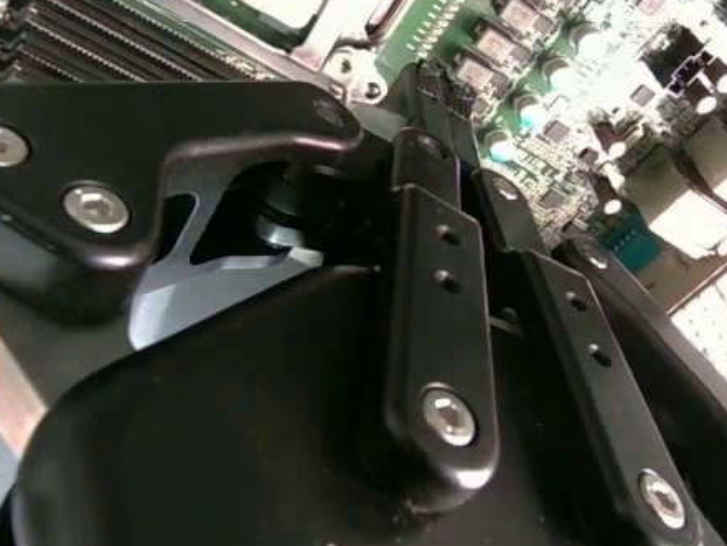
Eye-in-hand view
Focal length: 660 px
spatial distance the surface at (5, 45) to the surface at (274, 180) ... 5 inches
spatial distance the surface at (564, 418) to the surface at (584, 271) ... 2 inches
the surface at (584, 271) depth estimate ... 5 inches
